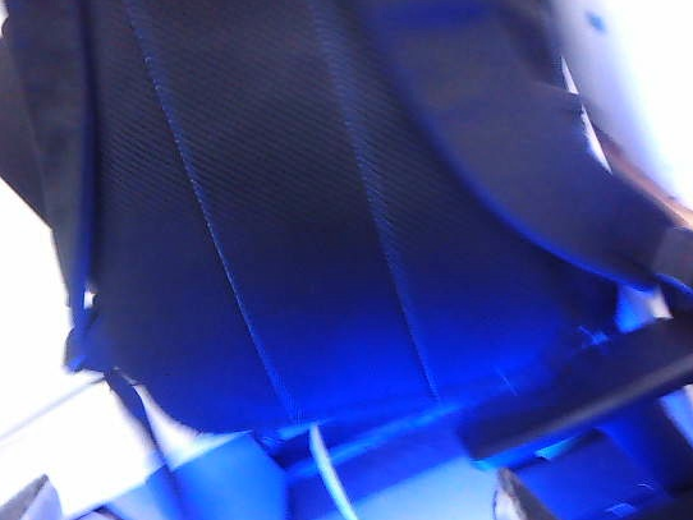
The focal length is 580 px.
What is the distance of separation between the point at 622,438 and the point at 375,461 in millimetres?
995

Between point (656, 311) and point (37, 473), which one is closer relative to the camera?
point (656, 311)

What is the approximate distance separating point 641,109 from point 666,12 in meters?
0.09

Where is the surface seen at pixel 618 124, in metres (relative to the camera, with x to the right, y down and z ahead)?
(0.280, -0.140, 0.606)

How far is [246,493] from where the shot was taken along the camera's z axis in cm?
132.8

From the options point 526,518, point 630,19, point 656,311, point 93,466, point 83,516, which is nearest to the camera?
point 526,518

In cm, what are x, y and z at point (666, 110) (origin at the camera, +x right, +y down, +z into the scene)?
(27.0, -12.6, 49.7)

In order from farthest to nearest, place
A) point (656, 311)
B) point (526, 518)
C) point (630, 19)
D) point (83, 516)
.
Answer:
point (83, 516), point (656, 311), point (630, 19), point (526, 518)

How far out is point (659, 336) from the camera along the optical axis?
0.55 meters

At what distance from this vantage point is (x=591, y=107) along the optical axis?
65.8 centimetres

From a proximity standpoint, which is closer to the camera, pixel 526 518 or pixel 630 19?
pixel 526 518

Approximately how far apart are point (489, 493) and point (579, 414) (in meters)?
0.84

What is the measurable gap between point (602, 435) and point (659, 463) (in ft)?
0.44

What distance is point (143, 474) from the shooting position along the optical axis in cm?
67.2

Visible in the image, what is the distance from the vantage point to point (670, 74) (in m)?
0.48

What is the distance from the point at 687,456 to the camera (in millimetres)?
598

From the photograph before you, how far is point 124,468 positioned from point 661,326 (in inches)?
23.31

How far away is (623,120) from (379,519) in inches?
43.17

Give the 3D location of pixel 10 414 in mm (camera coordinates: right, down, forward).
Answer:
(-459, 212, 793)

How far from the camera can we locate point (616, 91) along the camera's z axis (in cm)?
56.4

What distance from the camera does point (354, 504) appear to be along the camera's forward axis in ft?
4.71

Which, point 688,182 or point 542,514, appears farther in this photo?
point 688,182

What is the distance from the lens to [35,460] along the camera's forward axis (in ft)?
2.62
